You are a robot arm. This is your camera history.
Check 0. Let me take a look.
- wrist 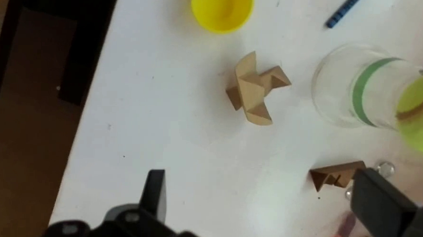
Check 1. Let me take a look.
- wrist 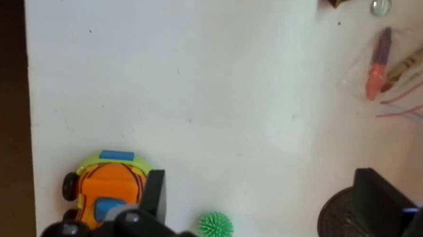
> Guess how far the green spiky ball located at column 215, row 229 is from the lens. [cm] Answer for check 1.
35.2 centimetres.
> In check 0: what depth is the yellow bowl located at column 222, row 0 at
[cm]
35.6 centimetres.
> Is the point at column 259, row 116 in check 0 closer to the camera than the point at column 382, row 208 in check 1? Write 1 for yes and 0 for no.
0
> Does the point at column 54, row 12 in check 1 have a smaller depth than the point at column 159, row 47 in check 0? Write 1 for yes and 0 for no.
1
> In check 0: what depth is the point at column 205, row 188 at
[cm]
40.5 centimetres.
